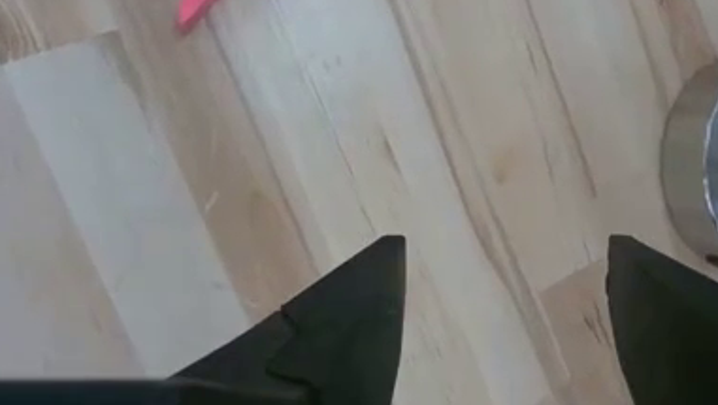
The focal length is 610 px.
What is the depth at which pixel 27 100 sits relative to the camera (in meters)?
0.253

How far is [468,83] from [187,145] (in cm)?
13.2

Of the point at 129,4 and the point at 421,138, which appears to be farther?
the point at 421,138

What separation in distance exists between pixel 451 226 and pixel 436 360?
0.211ft

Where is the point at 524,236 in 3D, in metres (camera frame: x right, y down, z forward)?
(0.085, 0.017, 0.305)

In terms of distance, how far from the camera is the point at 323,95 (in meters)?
0.278

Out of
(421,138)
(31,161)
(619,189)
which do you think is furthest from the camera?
(619,189)

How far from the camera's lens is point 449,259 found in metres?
0.296

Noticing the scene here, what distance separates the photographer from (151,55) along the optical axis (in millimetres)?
262

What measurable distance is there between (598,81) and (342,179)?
14.8 centimetres

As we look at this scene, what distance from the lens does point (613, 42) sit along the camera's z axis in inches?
12.20

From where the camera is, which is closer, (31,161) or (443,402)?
(31,161)

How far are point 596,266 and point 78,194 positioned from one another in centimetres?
24.6

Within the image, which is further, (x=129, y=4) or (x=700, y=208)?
(x=700, y=208)

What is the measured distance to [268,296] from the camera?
0.914 ft

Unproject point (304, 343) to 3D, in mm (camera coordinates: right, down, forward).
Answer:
(-5, 15, 69)

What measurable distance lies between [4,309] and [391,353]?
214 millimetres

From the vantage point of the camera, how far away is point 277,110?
10.79 inches

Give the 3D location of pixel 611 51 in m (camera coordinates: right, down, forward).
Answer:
(0.137, -0.082, 0.310)

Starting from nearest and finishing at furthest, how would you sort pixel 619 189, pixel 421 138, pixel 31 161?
pixel 31 161 < pixel 421 138 < pixel 619 189

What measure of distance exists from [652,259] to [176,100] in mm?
219

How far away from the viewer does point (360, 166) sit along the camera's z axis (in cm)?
28.4

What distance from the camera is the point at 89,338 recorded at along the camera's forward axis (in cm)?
26.4
